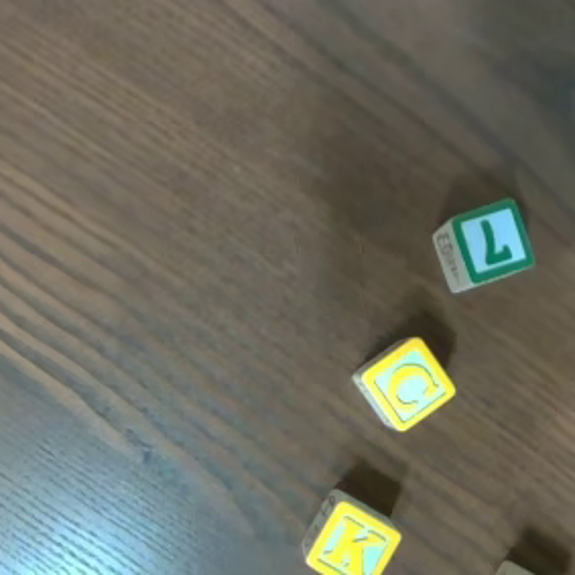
| range to the yellow-faced cube located at (405, 382) | 275 millimeters |
| the yellow-faced cube located at (405, 382)_width | 32 millimeters |
